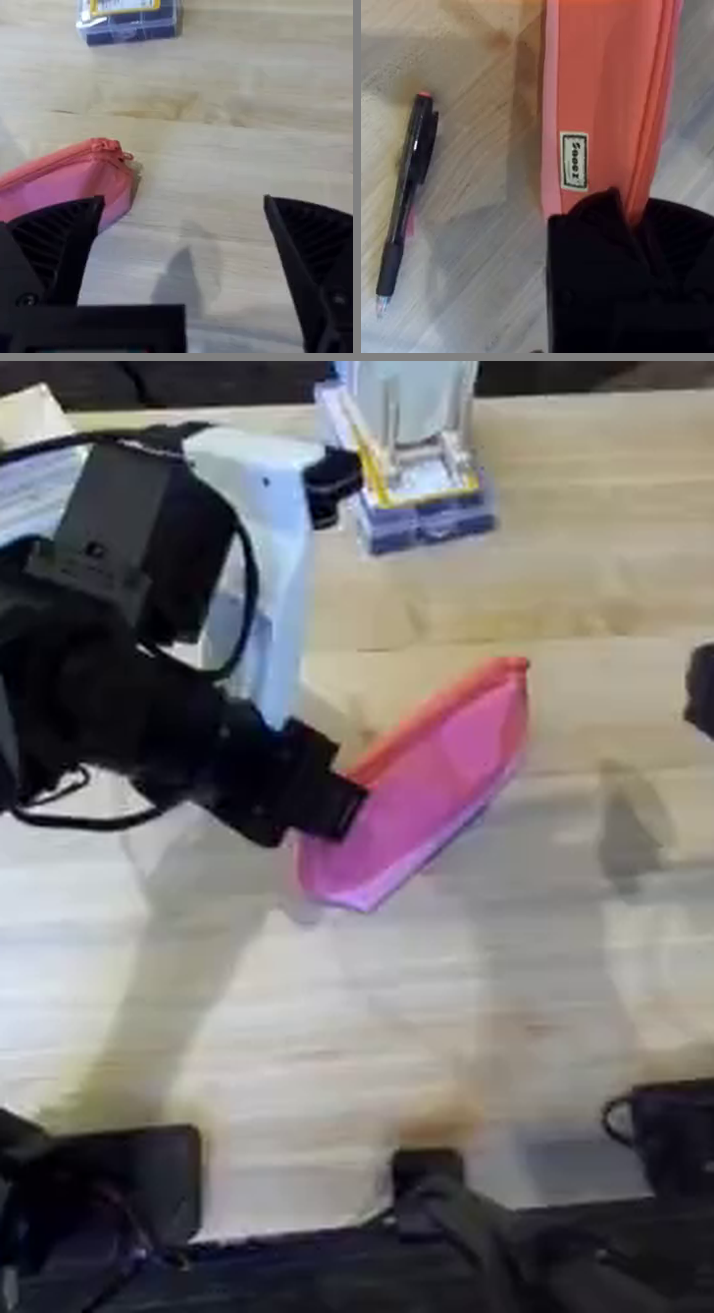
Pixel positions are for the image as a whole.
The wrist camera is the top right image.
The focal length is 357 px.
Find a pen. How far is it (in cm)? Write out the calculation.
Position in the image: (404, 216)
Edge pixels: (385, 309), (429, 93)
Apparent span = √((429 − 385)² + (309 − 93)²) = 220 px
Actual span ≈ 14.2 cm
Distance = focal length × actual span / apparent span = 357 × 14.2 / 220 = 23.0 cm
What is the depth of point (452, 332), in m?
0.254
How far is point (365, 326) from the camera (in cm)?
23.2
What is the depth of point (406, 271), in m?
0.237
